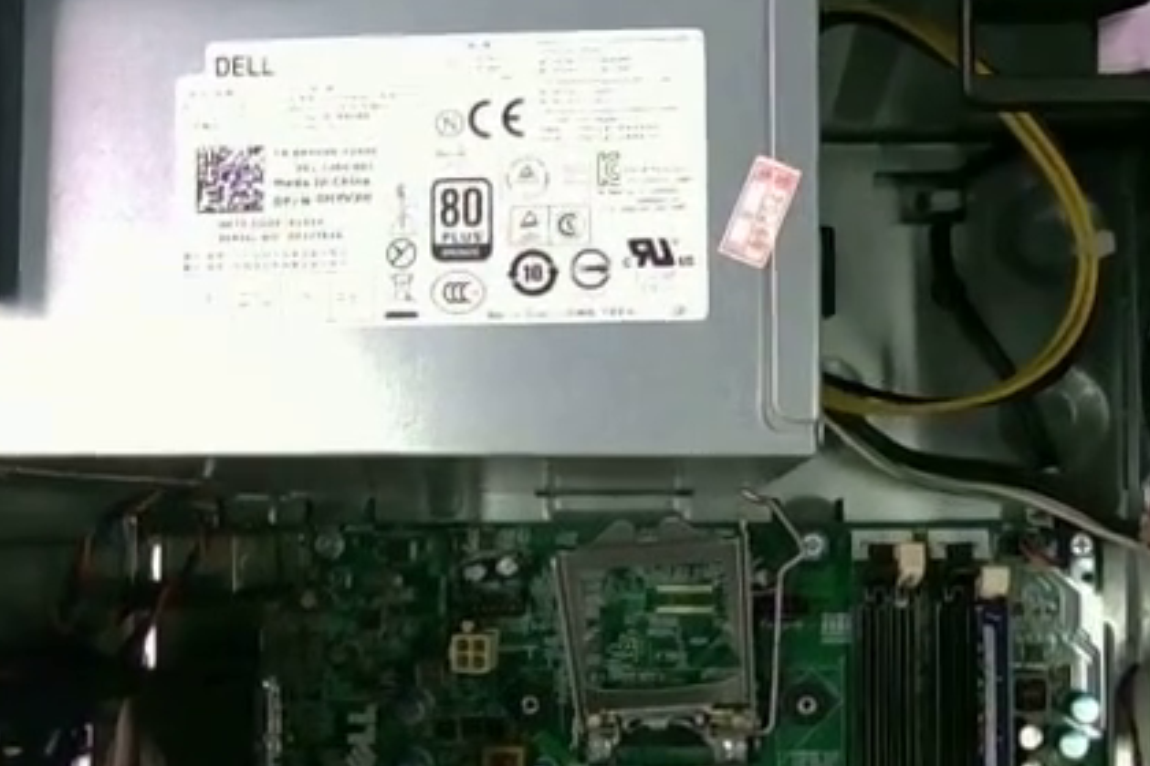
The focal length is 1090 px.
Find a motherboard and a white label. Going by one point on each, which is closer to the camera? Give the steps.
Motherboard: pixel (620, 748), depth ≈ 29.3 cm
White label: pixel (442, 176), depth ≈ 15.6 cm
Comparison: 15.6 < 29.3
Closer: white label
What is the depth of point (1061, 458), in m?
0.303
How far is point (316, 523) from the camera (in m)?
0.301
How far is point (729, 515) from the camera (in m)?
0.297
